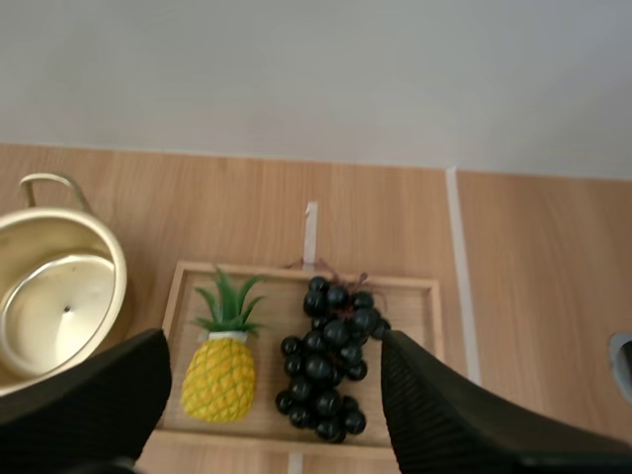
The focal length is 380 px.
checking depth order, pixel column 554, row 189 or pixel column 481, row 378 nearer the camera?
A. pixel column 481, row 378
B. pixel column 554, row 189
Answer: A
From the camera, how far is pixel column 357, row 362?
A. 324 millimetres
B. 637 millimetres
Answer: A
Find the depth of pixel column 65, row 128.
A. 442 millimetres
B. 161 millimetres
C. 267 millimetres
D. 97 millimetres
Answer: A
